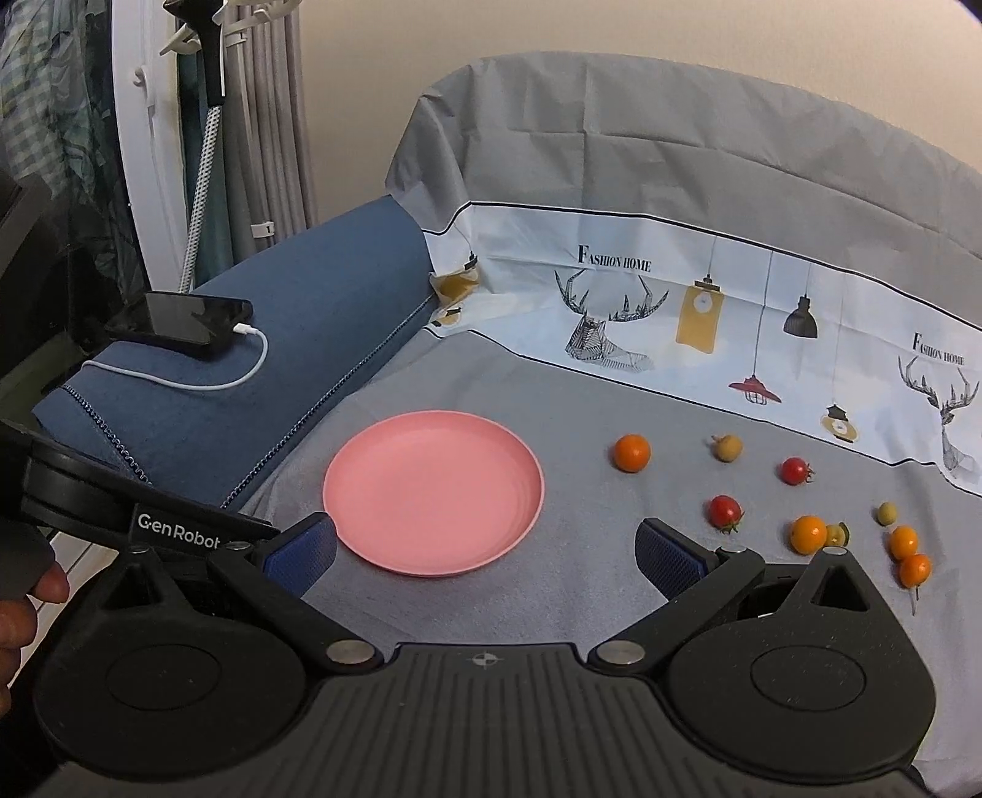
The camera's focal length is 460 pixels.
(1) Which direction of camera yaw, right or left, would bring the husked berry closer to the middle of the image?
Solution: Right
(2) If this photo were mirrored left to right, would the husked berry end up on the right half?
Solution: No
